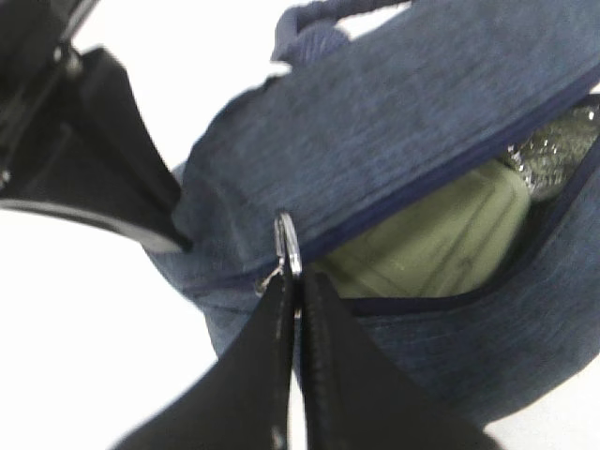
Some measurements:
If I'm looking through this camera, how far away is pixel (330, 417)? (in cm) 6.3 centimeters
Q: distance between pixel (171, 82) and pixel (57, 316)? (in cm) 21.3 centimeters
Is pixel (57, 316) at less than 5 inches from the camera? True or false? false
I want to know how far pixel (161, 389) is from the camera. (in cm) 30.2 centimeters
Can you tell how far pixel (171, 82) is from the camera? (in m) 0.409 meters
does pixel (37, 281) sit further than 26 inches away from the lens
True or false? false
